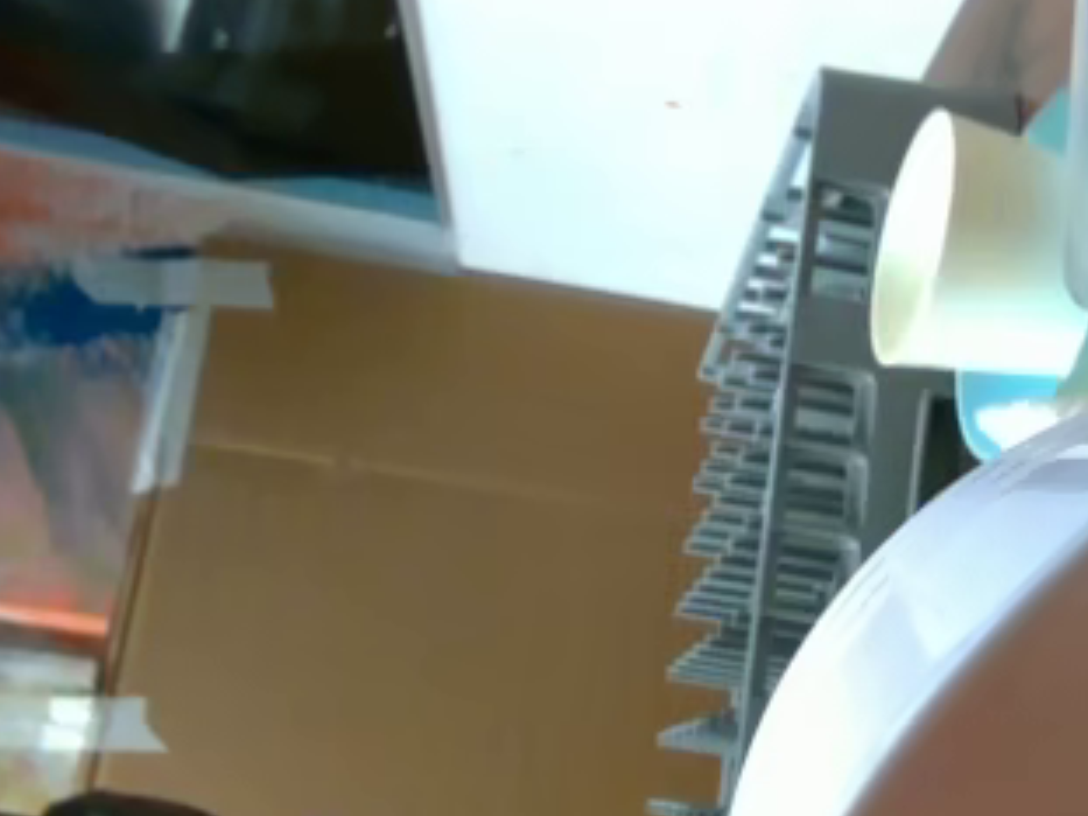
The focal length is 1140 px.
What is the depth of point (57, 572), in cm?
107.9
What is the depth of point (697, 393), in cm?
118.9
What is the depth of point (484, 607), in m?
1.121
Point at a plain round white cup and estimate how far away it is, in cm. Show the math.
Location: (974, 309)
Edge pixels: (975, 364), (991, 130)
Span in pixels = sqrt((991 - 975)^2 + (364 - 130)^2) = 235 px
Physical span: about 6.6 cm
Depth = focal length * physical span / span in pixels = 1140 * 6.6 / 235 = 32.0 cm
